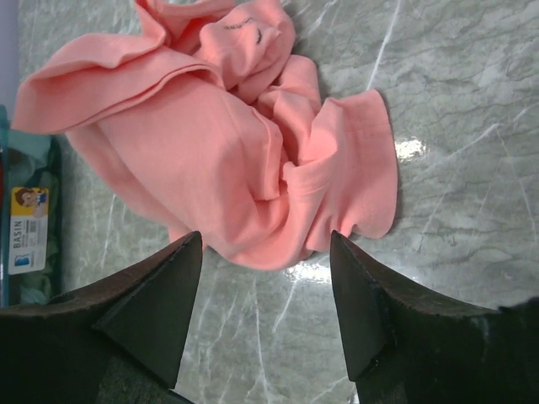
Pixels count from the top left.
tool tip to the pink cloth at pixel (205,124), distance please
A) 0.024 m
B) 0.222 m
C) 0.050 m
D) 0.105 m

D)

